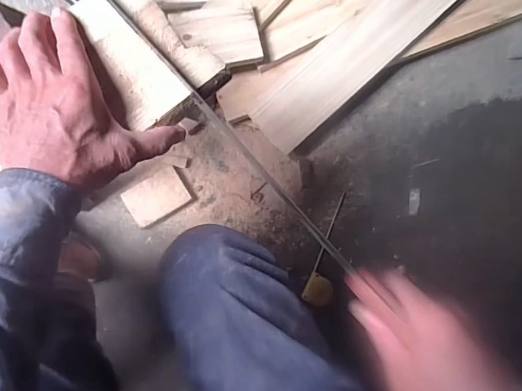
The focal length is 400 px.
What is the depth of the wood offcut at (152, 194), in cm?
81.2
